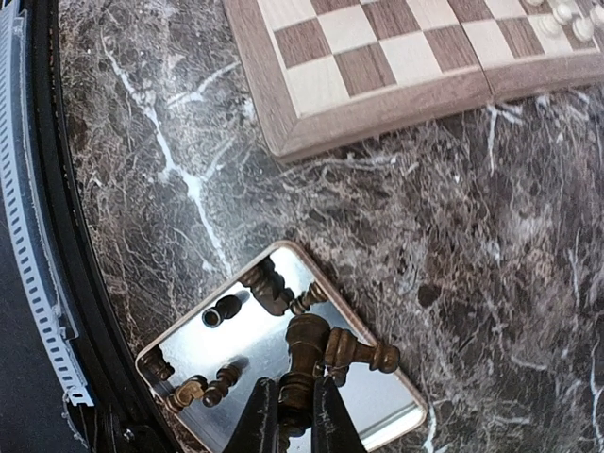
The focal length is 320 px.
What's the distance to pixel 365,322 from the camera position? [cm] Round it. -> ~21 centimetres
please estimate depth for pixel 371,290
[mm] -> ~206 millimetres
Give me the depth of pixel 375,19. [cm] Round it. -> ~17 centimetres
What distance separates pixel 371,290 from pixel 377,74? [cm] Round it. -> ~14 centimetres
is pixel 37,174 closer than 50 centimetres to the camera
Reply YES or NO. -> YES
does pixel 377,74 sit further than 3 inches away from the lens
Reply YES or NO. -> YES
